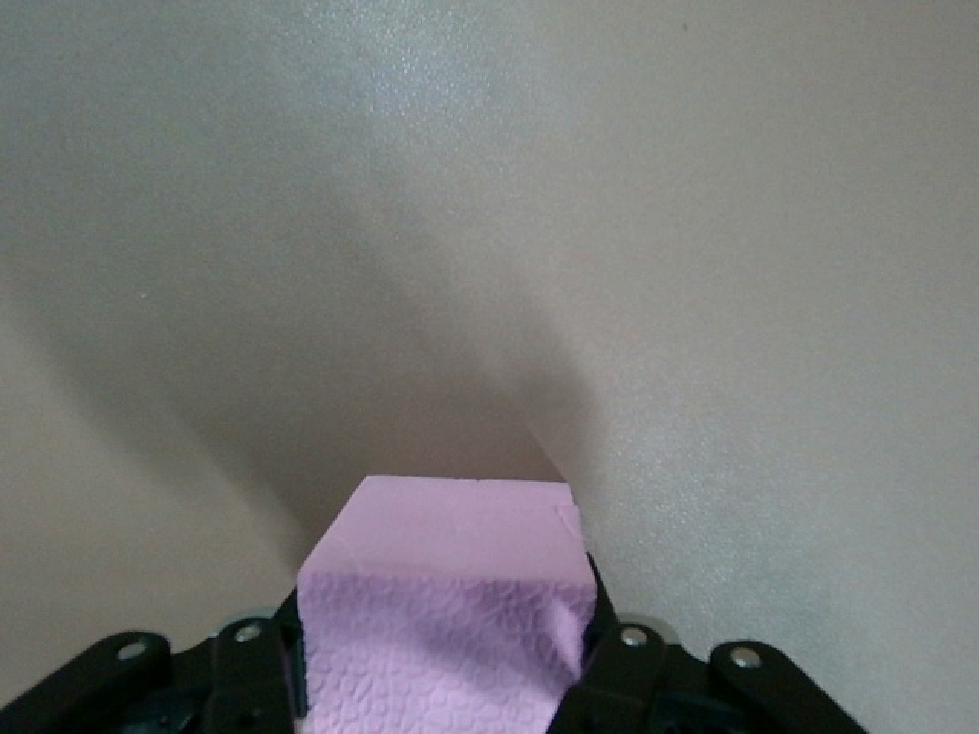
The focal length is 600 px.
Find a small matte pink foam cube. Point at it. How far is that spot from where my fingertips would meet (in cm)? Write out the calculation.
Where the fingertips would meet: pixel (457, 597), depth ≈ 16.4 cm
Small matte pink foam cube: pixel (447, 589), depth ≈ 11.4 cm
Forward = object depth - fingertip depth = 11.4 - 16.4 = -5.0 cm
Right of the fingertips ≈ 0.1 cm
Down from the fingertips ≈ -2.1 cm
Total distance = √(forward² + right² + down²) = √((-5.0)² + 0.1² + (-2.1)²) = 5.4 cm
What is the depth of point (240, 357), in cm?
17.2
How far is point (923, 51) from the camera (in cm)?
15.7
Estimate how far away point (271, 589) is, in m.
0.183
